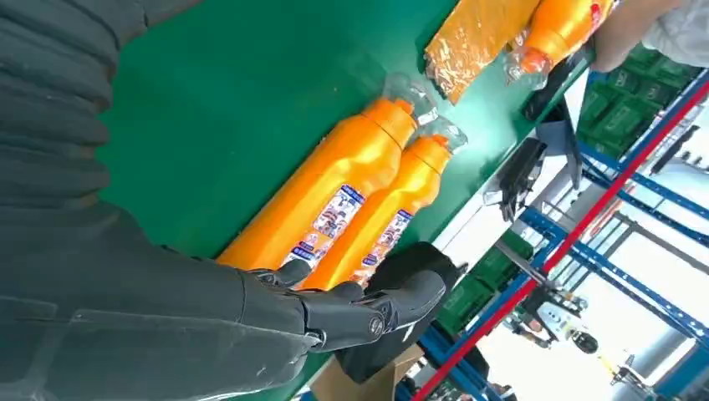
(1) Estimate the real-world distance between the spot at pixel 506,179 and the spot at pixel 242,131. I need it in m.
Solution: Roughly 0.634 metres.
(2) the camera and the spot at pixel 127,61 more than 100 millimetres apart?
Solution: Yes.
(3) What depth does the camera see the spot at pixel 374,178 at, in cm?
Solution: It's roughly 33.2 centimetres from the lens.
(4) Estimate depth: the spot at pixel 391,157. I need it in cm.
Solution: The spot at pixel 391,157 sits about 33.5 centimetres away.
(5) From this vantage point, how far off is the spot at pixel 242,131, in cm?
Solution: Estimated at 28.8 centimetres.
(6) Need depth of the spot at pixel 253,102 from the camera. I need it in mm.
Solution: Approximately 279 millimetres.
